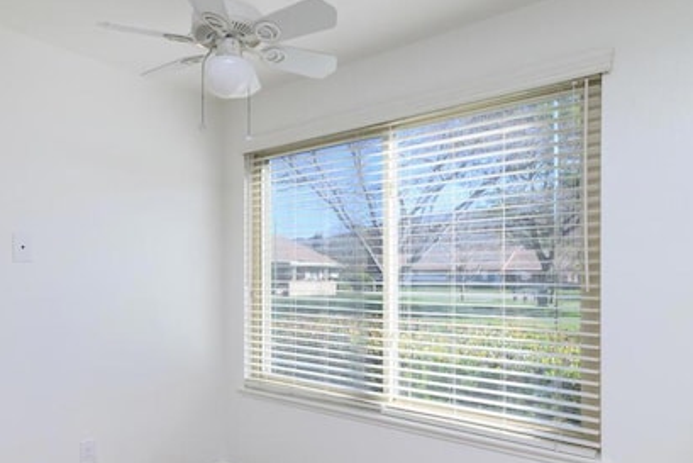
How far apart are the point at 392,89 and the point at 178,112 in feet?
4.22

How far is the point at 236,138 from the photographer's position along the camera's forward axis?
3.13 m

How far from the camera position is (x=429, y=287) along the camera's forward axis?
244 centimetres

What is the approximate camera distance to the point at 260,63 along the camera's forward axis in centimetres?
270

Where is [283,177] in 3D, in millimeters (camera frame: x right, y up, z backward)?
(-394, 319, -3001)

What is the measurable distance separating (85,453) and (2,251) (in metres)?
1.11

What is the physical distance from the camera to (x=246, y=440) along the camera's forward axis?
294 centimetres

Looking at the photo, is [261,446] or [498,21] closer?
[498,21]

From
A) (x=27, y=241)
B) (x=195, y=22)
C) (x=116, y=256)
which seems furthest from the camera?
(x=116, y=256)

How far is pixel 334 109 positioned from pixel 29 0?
149 centimetres

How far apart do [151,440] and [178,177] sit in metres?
1.56

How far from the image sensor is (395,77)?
2.57m

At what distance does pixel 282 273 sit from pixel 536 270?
55.2 inches

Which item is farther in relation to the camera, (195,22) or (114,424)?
(114,424)

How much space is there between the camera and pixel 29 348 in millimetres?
2110

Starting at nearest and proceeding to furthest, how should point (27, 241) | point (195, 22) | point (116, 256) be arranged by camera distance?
point (195, 22), point (27, 241), point (116, 256)

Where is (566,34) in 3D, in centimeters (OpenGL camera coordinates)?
(83, 75, -218)

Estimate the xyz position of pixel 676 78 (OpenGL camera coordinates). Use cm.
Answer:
(112, 52, -198)

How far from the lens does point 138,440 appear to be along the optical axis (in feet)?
8.40

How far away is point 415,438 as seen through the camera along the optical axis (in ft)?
7.75

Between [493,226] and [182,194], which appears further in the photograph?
[182,194]

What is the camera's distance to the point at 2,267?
6.68 feet

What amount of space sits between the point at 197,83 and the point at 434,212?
1586 millimetres
